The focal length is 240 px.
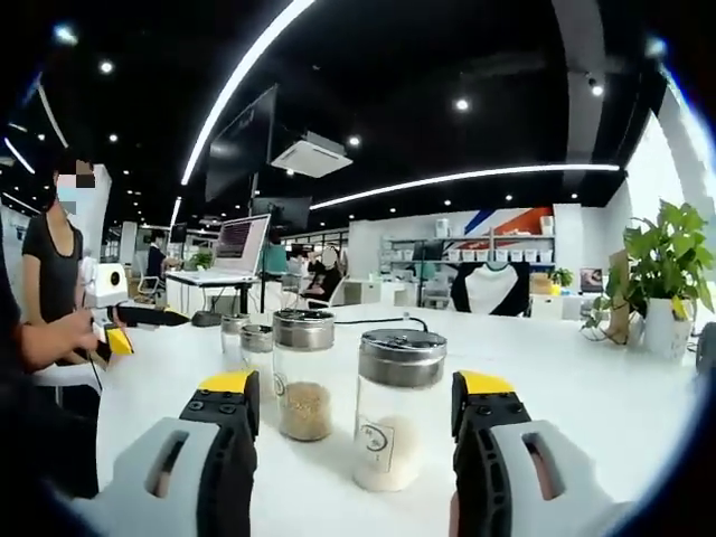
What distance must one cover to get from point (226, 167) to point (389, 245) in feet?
17.34

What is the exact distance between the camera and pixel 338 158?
307.4 cm

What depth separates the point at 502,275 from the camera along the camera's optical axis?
3.234 ft

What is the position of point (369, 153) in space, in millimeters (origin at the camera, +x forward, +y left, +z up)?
(3651, -234, 1928)

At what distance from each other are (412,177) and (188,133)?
4.10 meters

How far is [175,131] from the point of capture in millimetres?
2357

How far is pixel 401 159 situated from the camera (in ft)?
12.29

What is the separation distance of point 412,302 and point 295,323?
4.13 meters

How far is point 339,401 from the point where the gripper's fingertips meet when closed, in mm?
170

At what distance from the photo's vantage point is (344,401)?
257 mm

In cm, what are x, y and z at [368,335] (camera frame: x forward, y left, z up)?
(14.0, -0.8, -4.1)

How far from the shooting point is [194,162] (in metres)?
2.80

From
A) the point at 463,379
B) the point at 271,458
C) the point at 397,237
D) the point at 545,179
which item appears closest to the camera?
the point at 463,379

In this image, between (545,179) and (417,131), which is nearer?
(417,131)

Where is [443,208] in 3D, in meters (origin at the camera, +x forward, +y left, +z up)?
(5.568, -2.219, 1.511)

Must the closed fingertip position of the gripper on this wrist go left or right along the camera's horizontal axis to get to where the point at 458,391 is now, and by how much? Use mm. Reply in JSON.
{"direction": "right", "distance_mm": 36}

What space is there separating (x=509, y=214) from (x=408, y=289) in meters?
2.91

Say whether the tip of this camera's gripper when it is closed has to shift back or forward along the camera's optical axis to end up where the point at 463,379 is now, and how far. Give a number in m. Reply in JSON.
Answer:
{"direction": "back", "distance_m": 0.035}

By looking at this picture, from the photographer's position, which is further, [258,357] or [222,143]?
[222,143]

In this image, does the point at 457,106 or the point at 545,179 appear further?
the point at 545,179

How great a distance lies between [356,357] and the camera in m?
0.42

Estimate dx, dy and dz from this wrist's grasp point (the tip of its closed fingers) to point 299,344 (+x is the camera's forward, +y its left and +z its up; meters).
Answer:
(0.043, 0.054, -0.002)

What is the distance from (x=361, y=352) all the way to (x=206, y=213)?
6790 mm

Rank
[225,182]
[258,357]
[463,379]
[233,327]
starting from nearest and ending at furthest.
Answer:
1. [463,379]
2. [258,357]
3. [233,327]
4. [225,182]

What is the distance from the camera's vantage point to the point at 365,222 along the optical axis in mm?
6231

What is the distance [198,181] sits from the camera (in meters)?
4.02

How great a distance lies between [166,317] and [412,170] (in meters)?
4.45
